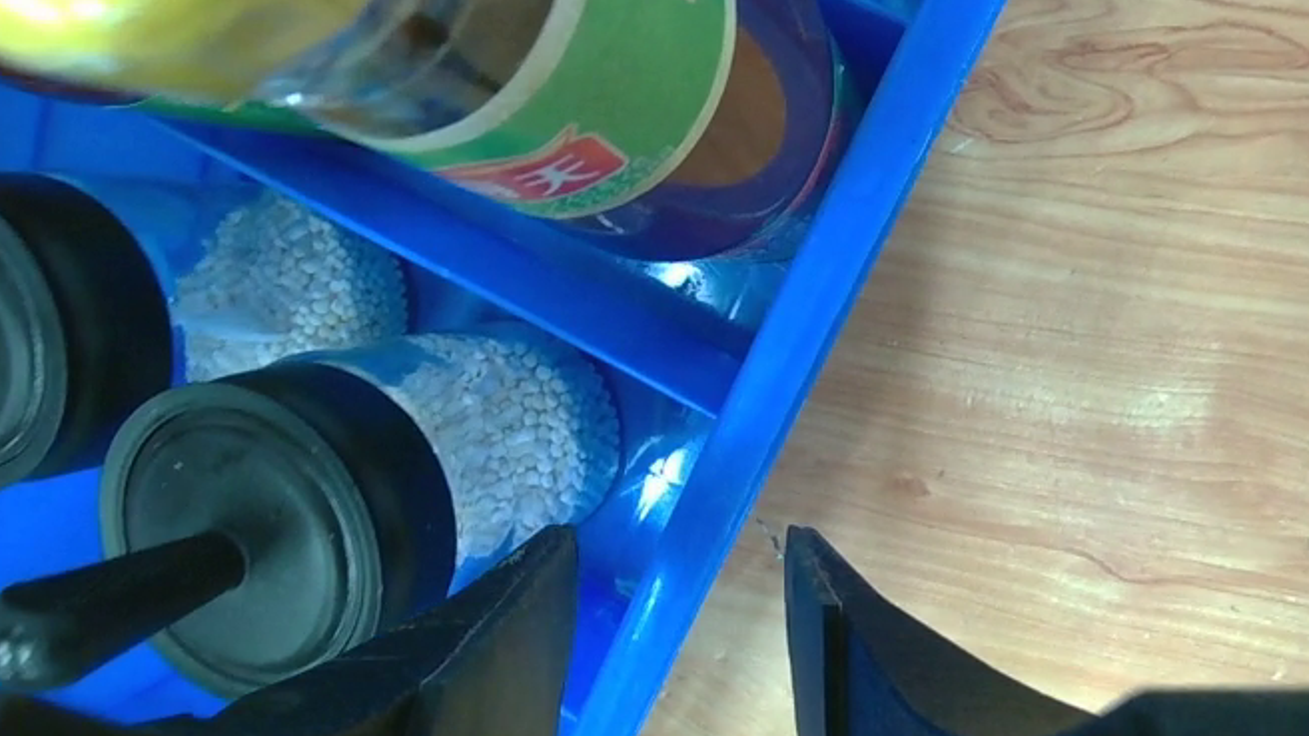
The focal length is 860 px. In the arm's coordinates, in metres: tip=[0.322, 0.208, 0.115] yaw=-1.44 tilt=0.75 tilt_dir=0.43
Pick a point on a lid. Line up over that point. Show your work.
Lid: at (24, 342)
Where the gripper would land: (696, 534)
Offset right in the picture ≈ -0.117 m
Offset up in the picture ≈ 0.035 m
Picture right, in the arm's axes = (cos(yaw), sin(yaw)) = (cos(-1.44), sin(-1.44)) = (0.130, -0.991)
Picture up, in the arm's axes = (-sin(yaw), cos(yaw)) = (0.991, 0.130)
Move = offset right × picture right + offset up × picture up = -0.117 × (0.130, -0.991) + 0.035 × (0.991, 0.130) = (0.019, 0.120) m
Goal = tip + move = (0.322, 0.208) + (0.019, 0.120) = (0.341, 0.328) m
Length of the move = √(0.019² + 0.120²) = 0.121 m
Lined up before the move (within 0.02 m)? 0.121 ≥ 0.02, so no
